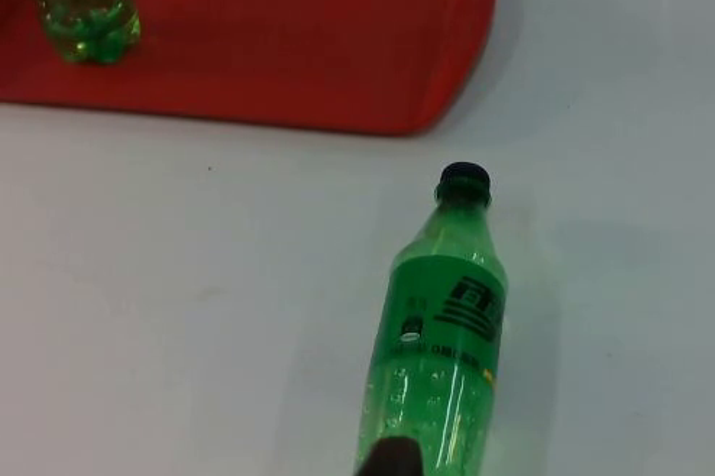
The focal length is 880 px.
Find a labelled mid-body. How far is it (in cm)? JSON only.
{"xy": [452, 303], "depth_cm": 41.2}
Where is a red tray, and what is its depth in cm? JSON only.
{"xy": [320, 28], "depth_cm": 64.2}
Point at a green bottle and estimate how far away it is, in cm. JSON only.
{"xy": [442, 362], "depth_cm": 39.0}
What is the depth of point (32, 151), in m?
0.565
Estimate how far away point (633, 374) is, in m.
0.453
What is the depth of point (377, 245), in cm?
51.2
